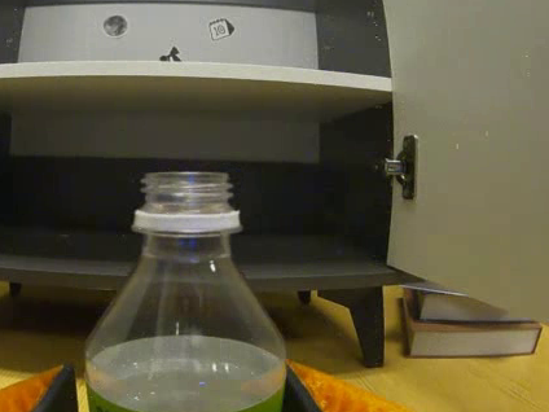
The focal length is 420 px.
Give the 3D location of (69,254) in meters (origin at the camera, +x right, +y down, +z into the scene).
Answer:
(-0.200, 0.057, 0.375)

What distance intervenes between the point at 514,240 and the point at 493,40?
0.151 m

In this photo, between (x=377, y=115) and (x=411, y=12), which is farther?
(x=377, y=115)

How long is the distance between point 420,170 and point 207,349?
0.297 meters

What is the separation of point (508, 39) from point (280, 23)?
456 mm

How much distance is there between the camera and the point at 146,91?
0.385 m

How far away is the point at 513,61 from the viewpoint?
0.228m

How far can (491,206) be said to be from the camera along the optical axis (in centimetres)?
26.5

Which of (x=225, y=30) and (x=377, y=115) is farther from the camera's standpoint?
(x=225, y=30)

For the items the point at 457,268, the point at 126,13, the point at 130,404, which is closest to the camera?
the point at 130,404

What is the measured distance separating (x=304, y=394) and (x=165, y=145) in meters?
0.499

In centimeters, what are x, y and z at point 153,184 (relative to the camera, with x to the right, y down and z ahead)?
(-3.3, -0.7, 11.2)

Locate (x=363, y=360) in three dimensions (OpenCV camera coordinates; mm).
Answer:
(108, 197, 442)

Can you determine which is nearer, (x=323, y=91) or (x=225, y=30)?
(x=323, y=91)

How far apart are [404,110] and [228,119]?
274 mm

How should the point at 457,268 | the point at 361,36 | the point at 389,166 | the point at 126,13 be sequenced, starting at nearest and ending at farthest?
the point at 457,268, the point at 389,166, the point at 361,36, the point at 126,13

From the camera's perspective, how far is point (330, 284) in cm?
36.8

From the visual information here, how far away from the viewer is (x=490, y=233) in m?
0.266

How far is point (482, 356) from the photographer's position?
450 mm

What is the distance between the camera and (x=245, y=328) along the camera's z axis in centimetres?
11.2

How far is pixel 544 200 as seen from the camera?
0.708 ft

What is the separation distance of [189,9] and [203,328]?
1.986 feet

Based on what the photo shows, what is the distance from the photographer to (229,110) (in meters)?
0.499
